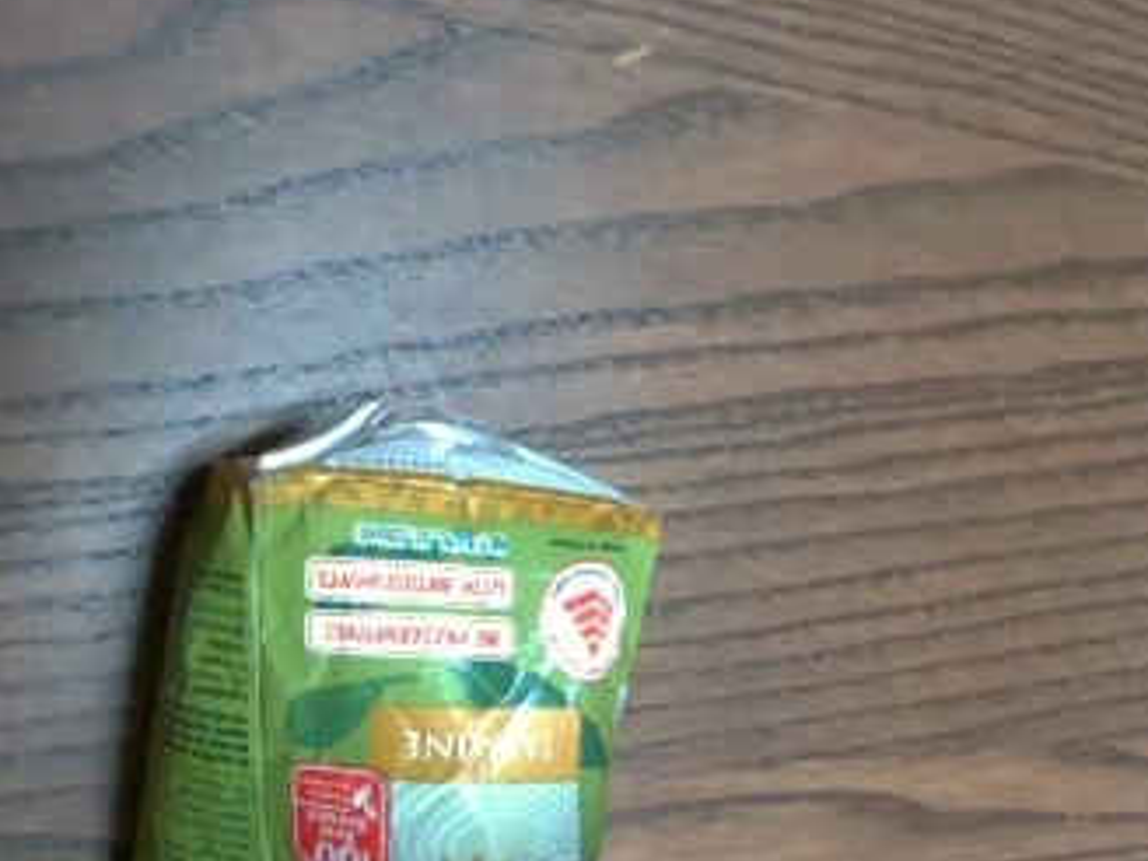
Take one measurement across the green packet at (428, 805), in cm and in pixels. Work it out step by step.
True size ≈ 5.7 cm
Edges: (151, 762), (601, 833)
Size in the image = √((601 - 151)² + (833 - 762)²) = 456 px
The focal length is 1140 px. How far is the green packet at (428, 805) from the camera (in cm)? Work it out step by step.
Depth = focal length × true size / size in the image = 1140 × 5.7 / 456 = 14.2 cm
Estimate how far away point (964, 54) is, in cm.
22.1
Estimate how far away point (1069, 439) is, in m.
0.237
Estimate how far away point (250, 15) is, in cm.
16.4
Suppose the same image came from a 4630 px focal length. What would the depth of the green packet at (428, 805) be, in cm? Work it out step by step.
Depth = focal length × true size / size in the image = 4630 × 5.7 / 456 = 57.9 cm
